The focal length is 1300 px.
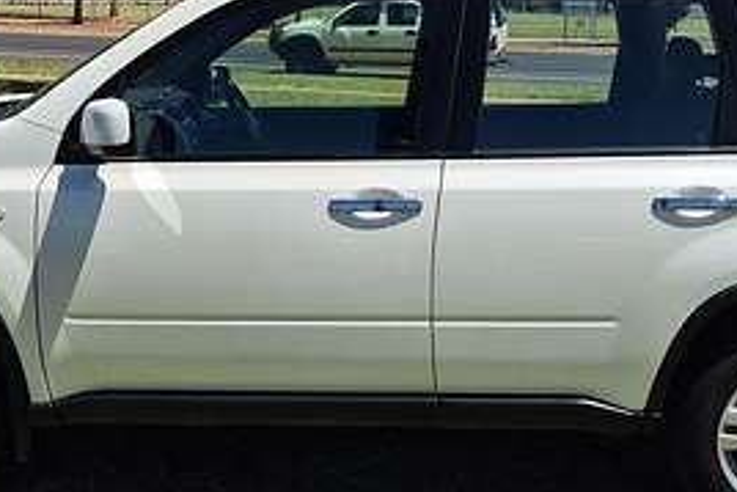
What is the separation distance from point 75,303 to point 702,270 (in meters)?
1.87

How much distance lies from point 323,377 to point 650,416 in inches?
39.8

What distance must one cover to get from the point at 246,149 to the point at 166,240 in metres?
0.37

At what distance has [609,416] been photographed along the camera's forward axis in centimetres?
396

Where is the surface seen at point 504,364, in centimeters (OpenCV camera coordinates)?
(41, 36, 390)

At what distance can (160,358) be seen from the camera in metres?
3.96

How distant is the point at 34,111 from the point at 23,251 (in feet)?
1.41

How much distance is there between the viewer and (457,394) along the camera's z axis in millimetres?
3966

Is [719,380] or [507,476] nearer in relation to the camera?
[719,380]

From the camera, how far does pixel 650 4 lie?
3.96m

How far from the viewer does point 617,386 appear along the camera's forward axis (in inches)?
154

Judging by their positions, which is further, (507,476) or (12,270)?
(507,476)

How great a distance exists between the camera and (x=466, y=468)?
471 cm

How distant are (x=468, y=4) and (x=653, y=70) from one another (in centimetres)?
61

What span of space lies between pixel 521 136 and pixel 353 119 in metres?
0.55

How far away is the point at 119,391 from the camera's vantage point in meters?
4.02

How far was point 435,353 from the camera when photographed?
390 centimetres

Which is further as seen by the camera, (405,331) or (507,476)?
(507,476)

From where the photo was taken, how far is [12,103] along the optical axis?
438 cm

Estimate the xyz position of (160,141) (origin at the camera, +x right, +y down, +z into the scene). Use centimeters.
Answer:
(-63, -32, 393)

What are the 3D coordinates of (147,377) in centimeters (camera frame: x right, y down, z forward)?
(-68, 41, 400)
